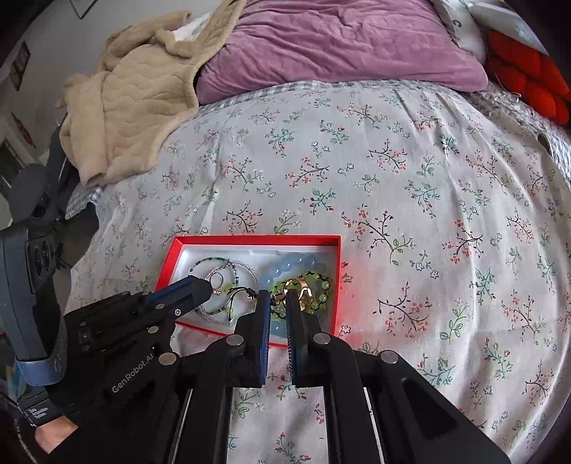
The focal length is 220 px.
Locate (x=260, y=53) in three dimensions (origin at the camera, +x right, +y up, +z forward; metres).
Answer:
(-0.047, 0.471, 0.400)

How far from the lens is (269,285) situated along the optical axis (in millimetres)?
187

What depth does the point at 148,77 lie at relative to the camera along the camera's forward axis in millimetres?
503

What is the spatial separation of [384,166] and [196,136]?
1.168 ft

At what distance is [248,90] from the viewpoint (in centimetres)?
47.1

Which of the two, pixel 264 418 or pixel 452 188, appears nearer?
pixel 264 418

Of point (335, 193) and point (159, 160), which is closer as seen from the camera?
point (335, 193)

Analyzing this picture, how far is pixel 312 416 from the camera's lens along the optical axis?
0.145 m

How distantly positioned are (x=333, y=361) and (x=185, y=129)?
1.728 feet

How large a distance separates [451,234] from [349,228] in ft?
0.397

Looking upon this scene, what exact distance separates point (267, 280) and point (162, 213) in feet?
0.852

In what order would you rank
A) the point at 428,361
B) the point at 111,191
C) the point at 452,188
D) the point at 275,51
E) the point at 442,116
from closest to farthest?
the point at 428,361, the point at 452,188, the point at 442,116, the point at 275,51, the point at 111,191

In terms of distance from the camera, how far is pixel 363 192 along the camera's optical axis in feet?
0.800

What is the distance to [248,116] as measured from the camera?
0.358 meters

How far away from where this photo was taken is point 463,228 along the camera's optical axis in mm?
180

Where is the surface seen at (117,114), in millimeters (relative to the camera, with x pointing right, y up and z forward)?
(-567, 445, 512)

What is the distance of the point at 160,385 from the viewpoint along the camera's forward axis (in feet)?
0.160

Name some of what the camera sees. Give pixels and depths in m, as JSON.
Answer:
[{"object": "beige blanket", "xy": [131, 106], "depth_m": 0.486}]
